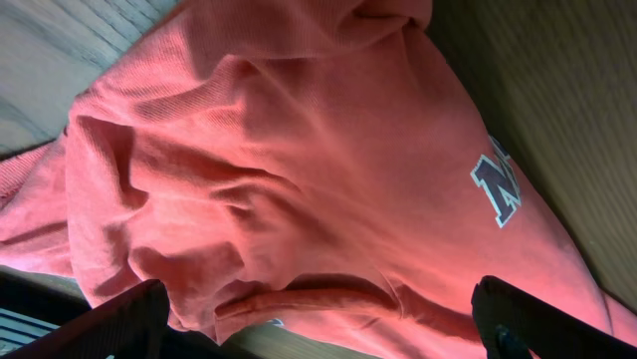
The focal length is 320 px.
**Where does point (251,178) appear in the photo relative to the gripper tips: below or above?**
Point (251,178) appears above the gripper tips in the photo.

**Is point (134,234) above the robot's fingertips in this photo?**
Yes.

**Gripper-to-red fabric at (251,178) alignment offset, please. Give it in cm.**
Go 3.1 cm to the left and 0.7 cm up.

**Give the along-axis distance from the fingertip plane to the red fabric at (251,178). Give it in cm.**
Close to 6.5 cm.

